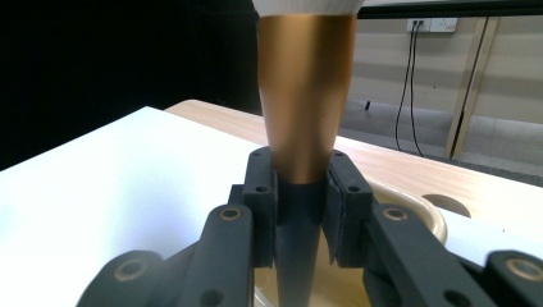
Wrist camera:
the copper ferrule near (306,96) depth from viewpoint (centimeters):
7.4
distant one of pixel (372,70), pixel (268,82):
pixel (372,70)
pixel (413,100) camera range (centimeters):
126.9
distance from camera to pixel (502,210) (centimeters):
26.8
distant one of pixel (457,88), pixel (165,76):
pixel (165,76)
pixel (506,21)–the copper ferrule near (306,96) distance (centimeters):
127.9
